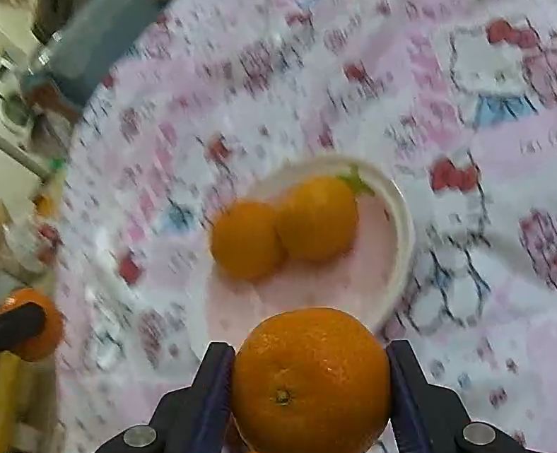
| real distance pixel (109, 307) to pixel (141, 346) | 75 millimeters. |
| real distance pixel (267, 241) to pixel (474, 150) | 169 millimeters. |
| real distance pixel (541, 299) to pixel (411, 208) | 114 millimeters. |
| pixel (541, 299) z-depth | 216 millimeters. |
| depth to pixel (109, 307) | 428 millimeters. |
| nearer item, pixel (267, 241) vs pixel (41, 218) | Pixel (267, 241). |
| measured depth of pixel (141, 346) | 378 millimeters. |
| pixel (411, 208) depth value | 298 millimeters. |
